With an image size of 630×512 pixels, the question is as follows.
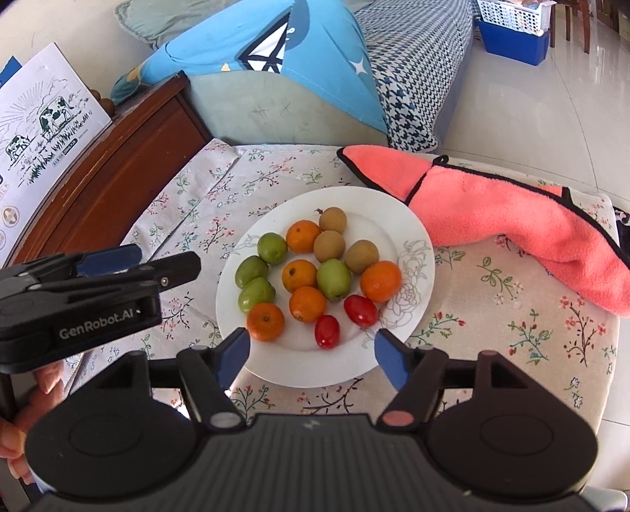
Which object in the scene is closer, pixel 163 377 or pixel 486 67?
pixel 163 377

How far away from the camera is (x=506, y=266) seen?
210 millimetres

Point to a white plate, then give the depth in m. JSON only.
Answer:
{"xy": [417, 272], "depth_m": 0.220}

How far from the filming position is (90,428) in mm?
43

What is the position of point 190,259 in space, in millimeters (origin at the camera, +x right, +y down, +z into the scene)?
(-72, -4, 165)

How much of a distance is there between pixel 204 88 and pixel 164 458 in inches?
19.84

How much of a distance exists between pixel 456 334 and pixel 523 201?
11.8 cm

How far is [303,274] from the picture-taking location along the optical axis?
242 mm

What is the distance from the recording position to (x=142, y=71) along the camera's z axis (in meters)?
0.412

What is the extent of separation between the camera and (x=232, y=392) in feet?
0.768

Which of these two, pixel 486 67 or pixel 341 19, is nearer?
pixel 341 19

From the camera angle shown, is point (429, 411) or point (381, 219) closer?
point (429, 411)

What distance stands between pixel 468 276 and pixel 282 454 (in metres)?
0.222

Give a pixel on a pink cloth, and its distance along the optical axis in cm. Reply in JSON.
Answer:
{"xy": [512, 221], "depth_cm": 18.5}

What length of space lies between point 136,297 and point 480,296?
23.2 cm

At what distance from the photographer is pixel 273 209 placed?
35.5 centimetres

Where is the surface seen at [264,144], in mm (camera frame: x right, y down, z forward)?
(-75, -196, 443)

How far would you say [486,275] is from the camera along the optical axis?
0.213 m

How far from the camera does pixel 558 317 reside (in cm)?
16.9
